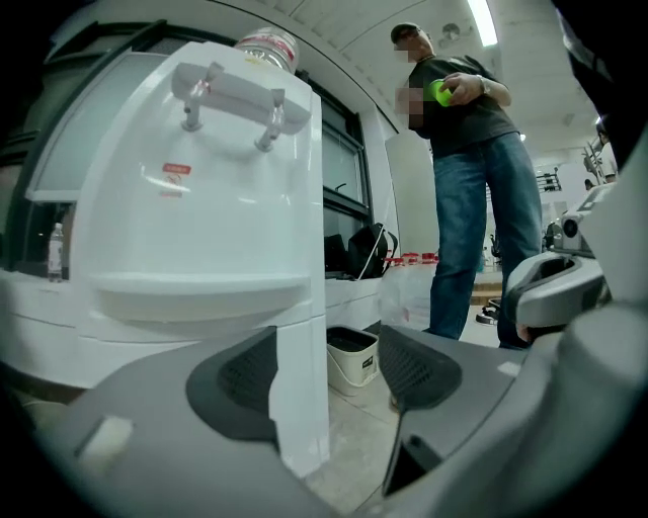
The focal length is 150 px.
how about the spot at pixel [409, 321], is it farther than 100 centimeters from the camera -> no
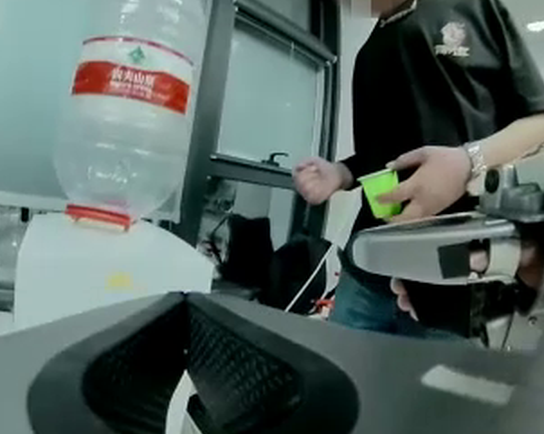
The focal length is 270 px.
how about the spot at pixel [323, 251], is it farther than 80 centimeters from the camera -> yes
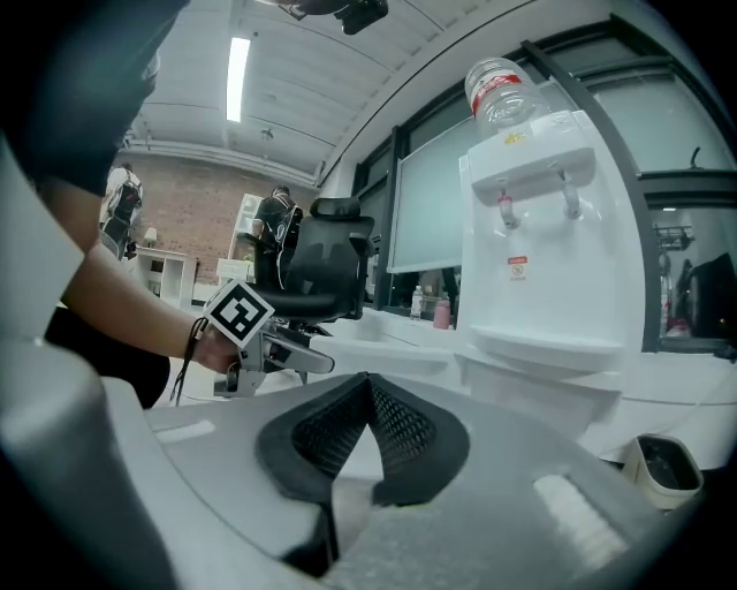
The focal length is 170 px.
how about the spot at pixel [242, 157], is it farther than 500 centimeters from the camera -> no
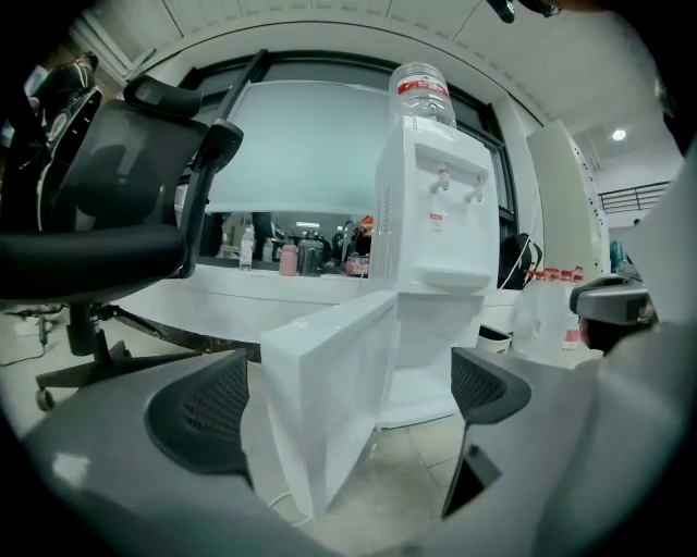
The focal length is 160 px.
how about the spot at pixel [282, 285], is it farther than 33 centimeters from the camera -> yes
